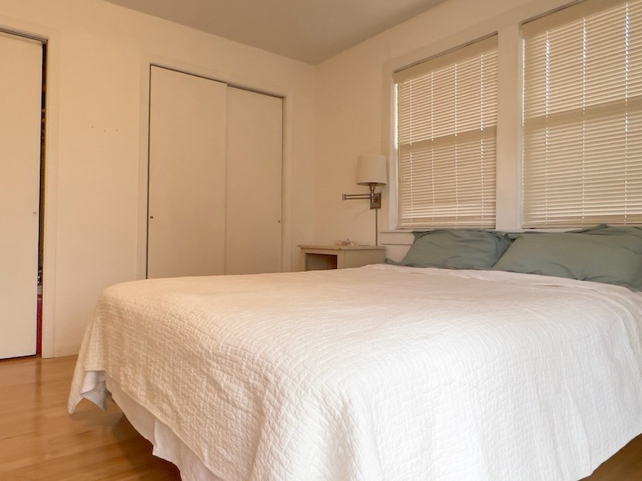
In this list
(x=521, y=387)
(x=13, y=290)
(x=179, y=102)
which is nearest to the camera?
(x=521, y=387)

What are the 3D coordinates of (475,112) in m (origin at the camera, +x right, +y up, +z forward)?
(1.10, 0.91, 3.02)

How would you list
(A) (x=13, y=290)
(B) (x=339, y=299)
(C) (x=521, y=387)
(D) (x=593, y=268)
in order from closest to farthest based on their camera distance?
(C) (x=521, y=387) → (B) (x=339, y=299) → (D) (x=593, y=268) → (A) (x=13, y=290)

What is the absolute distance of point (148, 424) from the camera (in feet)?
4.71

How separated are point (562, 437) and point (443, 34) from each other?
9.57ft

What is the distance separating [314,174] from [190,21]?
1.78 meters

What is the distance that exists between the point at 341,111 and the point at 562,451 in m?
3.48

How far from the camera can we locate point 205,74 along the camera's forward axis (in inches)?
144

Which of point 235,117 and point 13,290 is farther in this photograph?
point 235,117

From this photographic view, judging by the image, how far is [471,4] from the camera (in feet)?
9.79

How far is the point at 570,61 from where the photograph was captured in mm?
2517

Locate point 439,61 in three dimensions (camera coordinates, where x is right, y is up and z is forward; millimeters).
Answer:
(901, 1368, 3233)

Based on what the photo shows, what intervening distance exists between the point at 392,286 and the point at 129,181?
7.84ft

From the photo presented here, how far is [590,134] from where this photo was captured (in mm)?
2419

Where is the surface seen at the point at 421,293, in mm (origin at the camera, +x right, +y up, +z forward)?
(403, -211, 1700)

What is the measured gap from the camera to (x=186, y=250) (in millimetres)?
3593

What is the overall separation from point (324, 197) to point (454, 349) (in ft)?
11.1

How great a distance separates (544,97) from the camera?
2629mm

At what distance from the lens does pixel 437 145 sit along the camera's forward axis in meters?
3.26

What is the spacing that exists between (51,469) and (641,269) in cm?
258

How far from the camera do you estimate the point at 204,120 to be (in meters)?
3.69

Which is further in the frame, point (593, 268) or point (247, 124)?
point (247, 124)

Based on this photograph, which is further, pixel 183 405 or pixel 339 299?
pixel 339 299
